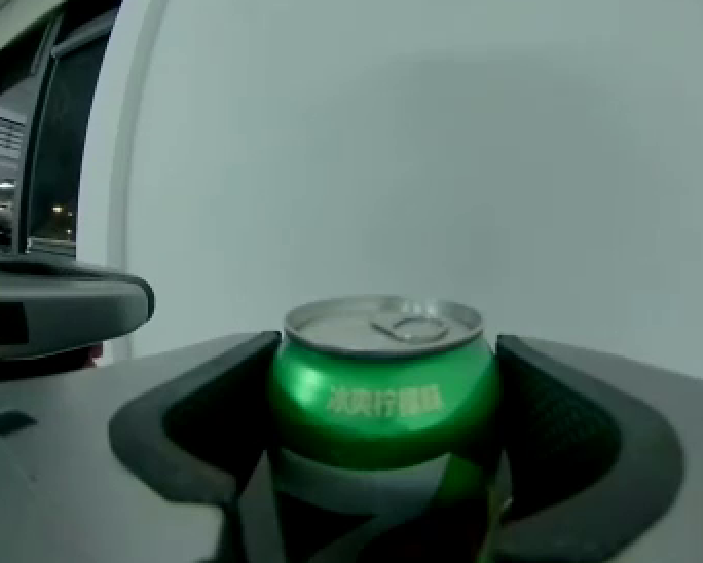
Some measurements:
Operator: Tell me the distance from the viewpoint to point (292, 235). (Unit: mm) Roughly is fine.
Robot: Approximately 341 mm
Operator: Determine whether point (576, 290) or the green aluminium drink can at (383, 391) is closer to the camera.
Robot: The green aluminium drink can at (383, 391)
Operator: Judging from the image, how far is the green aluminium drink can at (383, 391) from point (523, 188), in mm? Roughly is fine.
Robot: Approximately 274 mm
